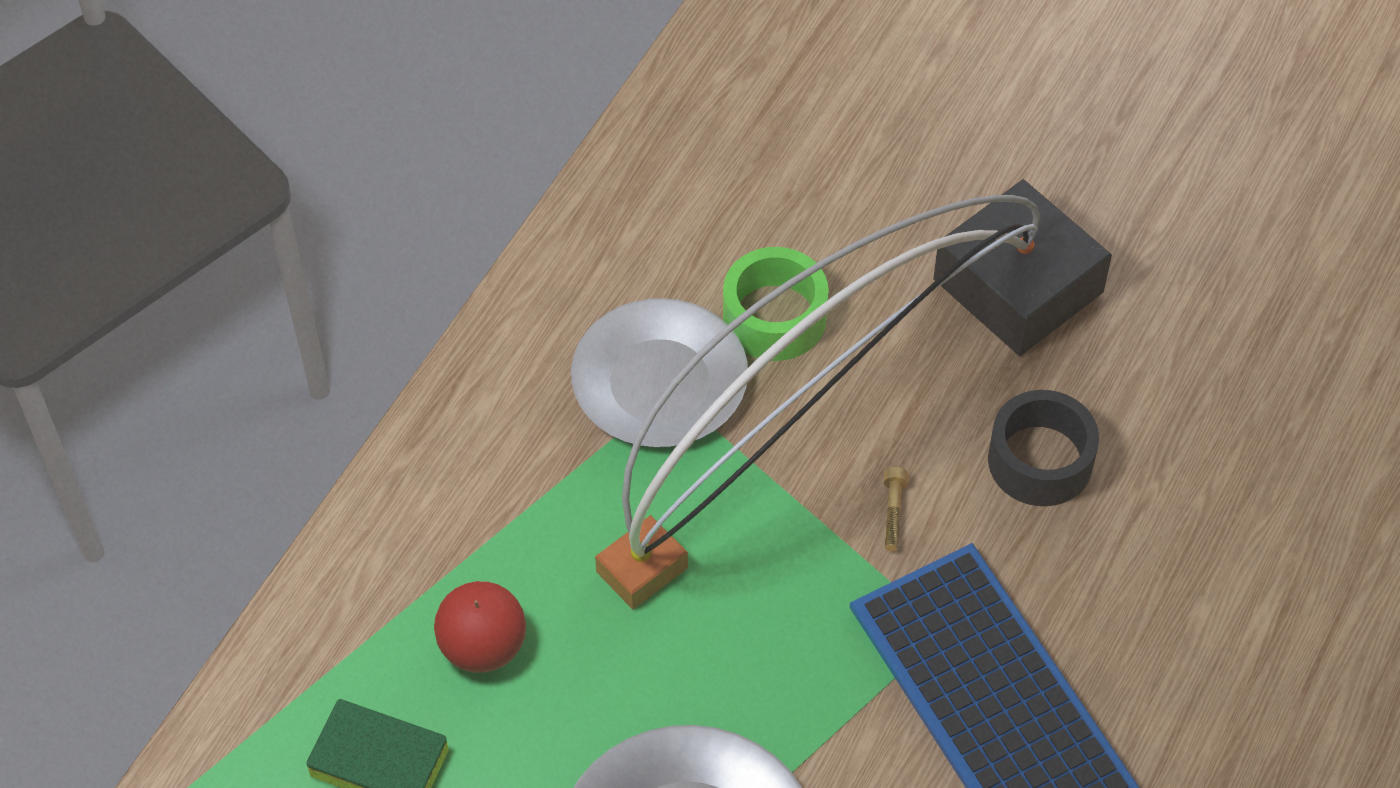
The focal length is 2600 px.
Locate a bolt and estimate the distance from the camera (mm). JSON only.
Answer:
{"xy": [895, 487], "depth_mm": 2419}

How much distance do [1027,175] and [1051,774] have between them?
666 millimetres

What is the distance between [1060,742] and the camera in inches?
89.70

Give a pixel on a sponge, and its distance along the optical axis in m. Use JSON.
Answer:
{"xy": [375, 750], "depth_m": 2.265}

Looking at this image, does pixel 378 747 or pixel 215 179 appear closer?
pixel 378 747

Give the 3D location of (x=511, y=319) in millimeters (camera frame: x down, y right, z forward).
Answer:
(-73, -184, 2542)

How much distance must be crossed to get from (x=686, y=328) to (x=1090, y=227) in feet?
1.389

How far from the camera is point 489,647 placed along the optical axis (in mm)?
2282

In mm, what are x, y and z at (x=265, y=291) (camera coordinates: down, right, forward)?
(-146, -617, 3699)

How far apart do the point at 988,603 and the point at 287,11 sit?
2009mm

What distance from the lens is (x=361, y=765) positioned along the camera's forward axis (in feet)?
7.406

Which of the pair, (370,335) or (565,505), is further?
(370,335)

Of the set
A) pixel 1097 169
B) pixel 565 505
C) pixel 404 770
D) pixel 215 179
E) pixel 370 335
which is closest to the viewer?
pixel 404 770

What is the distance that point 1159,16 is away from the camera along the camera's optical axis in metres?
2.747

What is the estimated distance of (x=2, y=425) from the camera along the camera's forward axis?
3.579 metres

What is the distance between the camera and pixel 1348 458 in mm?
2455

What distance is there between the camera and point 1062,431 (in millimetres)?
2467

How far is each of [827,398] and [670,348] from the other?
160 millimetres

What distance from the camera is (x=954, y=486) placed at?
8.004 feet
